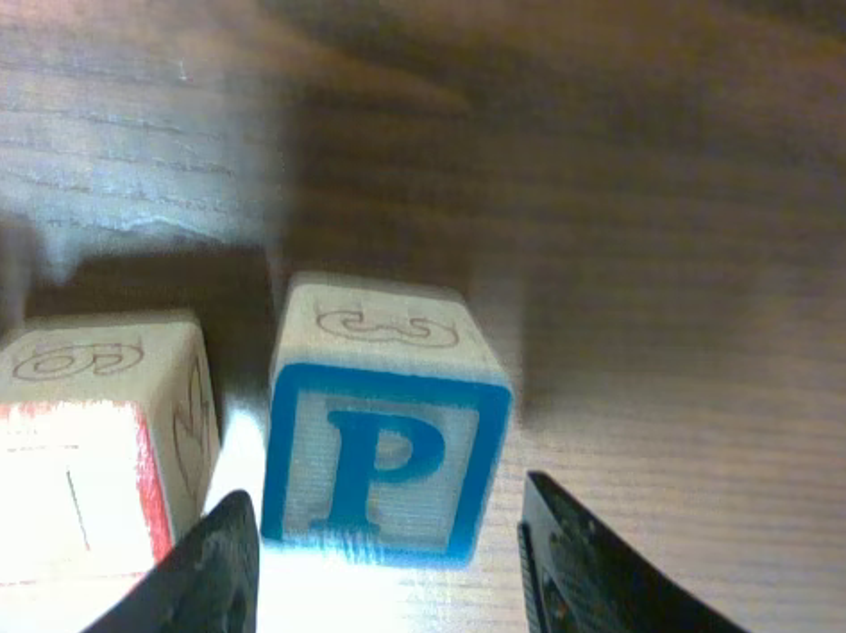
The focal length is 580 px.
Looking at the picture, what's the actual width of the cube at <389, 378>? Measure in meters.
Answer: 0.031 m
Give me a length estimate for the cube at <389, 378>. Measure in meters.
Answer: 0.044 m
